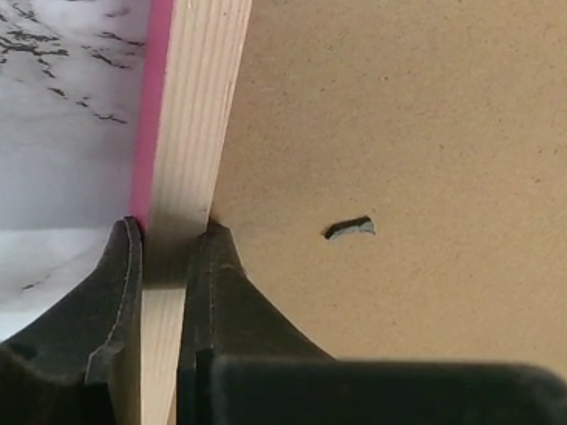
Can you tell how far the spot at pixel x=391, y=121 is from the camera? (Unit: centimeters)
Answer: approx. 15.5 centimeters
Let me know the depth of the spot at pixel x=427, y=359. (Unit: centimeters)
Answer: approx. 24.0 centimeters
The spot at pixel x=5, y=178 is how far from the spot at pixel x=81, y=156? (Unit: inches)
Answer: approx. 0.7 inches
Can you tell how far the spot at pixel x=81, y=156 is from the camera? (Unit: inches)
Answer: approx. 5.4 inches
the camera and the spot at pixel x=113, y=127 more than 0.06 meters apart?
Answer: yes
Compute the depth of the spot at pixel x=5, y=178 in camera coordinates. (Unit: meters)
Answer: approx. 0.133 meters
